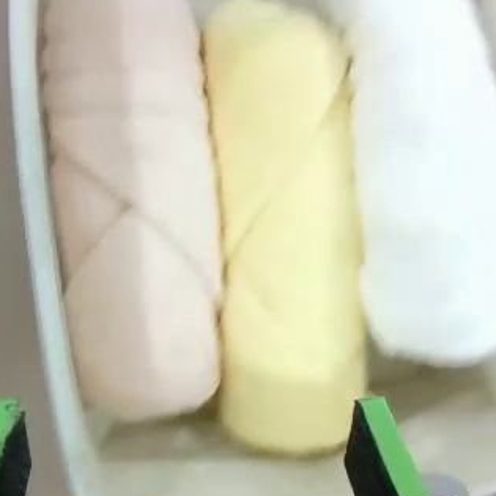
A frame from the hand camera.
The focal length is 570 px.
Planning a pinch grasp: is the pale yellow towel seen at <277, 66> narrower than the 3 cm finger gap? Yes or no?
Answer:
No
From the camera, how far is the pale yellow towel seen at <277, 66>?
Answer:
24.4 cm
